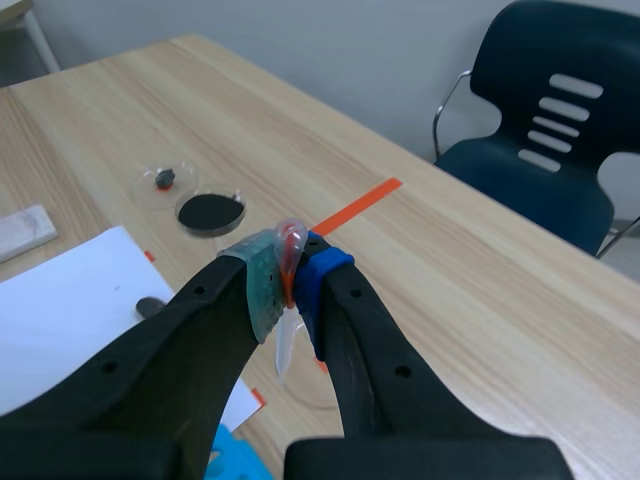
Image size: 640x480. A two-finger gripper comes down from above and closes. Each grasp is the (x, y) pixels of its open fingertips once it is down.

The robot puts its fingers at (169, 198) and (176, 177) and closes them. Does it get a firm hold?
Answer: No

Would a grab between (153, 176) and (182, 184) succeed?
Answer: Yes

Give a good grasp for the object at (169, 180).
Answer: [[149, 186], [183, 176]]

